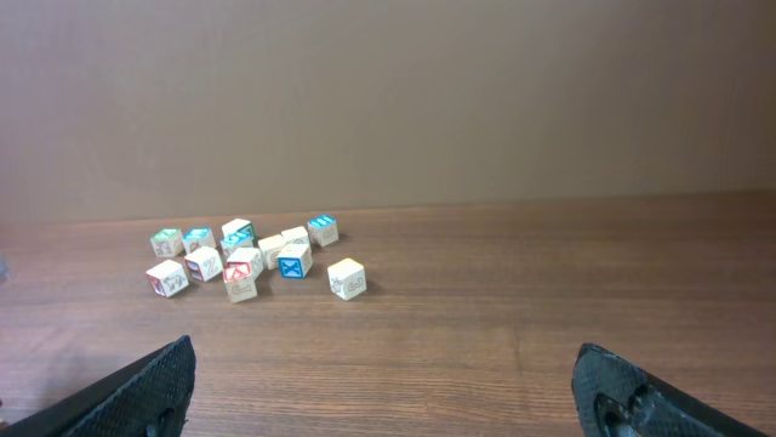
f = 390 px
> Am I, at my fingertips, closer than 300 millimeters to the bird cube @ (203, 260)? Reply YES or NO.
NO
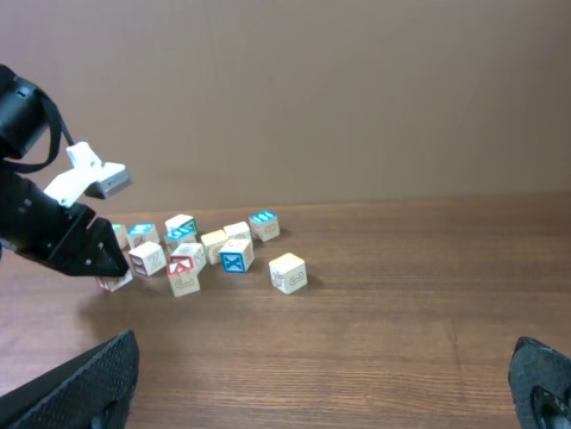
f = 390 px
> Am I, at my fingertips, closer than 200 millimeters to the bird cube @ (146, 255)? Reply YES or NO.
NO
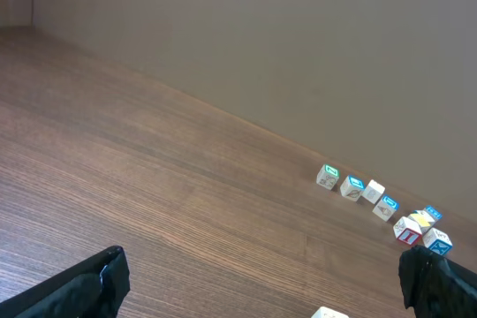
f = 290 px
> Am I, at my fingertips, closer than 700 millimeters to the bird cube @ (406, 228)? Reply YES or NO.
YES
